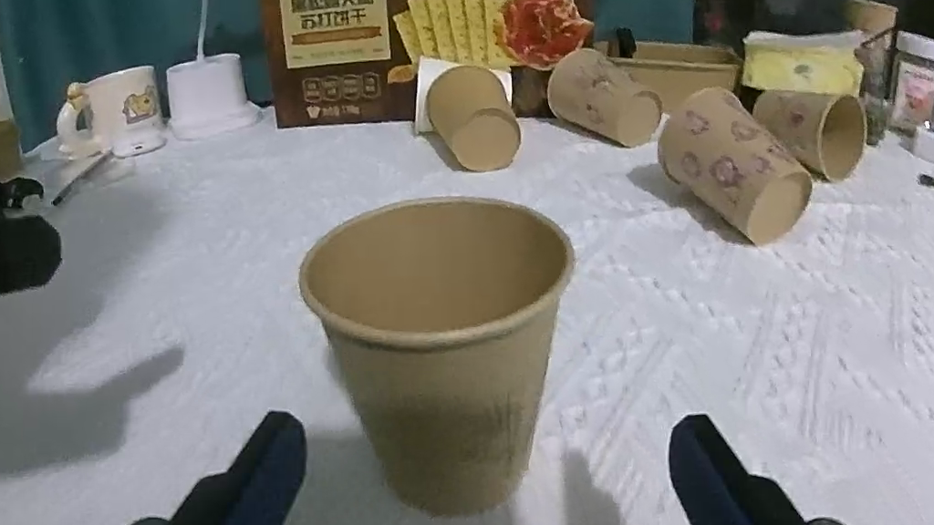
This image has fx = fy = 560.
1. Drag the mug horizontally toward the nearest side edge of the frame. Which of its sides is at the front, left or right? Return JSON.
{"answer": "left"}
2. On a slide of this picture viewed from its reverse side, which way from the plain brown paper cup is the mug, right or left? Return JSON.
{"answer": "right"}
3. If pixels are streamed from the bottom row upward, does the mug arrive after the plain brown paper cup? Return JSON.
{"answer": "yes"}
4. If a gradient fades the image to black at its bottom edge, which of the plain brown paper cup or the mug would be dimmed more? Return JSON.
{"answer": "the plain brown paper cup"}
